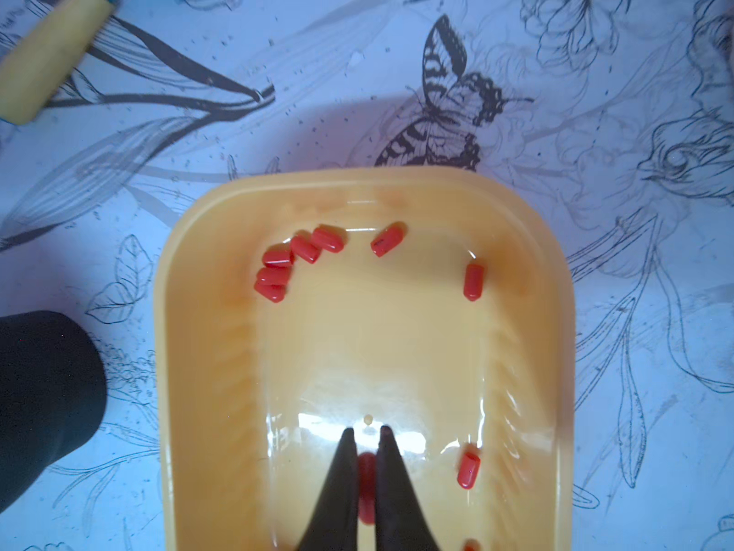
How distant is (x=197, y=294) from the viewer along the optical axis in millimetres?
148

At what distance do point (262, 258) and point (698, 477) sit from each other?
0.854ft

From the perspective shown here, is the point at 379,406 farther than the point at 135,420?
No

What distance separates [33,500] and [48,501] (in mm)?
14

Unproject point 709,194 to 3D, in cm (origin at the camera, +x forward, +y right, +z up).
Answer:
(15.4, 17.0, 3.7)

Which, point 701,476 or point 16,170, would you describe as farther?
point 16,170

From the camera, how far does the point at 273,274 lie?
18.2 centimetres

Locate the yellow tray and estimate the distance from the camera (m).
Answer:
(362, 343), 0.185 m

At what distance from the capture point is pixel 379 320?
0.18 meters

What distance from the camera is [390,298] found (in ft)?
0.59

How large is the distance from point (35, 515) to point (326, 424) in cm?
25.2

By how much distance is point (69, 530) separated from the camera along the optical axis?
236 millimetres

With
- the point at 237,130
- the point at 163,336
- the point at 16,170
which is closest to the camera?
the point at 163,336

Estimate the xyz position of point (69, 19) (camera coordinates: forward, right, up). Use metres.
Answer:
(0.183, -0.181, 0.144)

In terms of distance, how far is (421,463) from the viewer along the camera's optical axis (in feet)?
0.61

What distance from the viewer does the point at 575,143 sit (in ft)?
0.53

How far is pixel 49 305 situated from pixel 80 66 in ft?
0.51

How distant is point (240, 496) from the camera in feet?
0.60
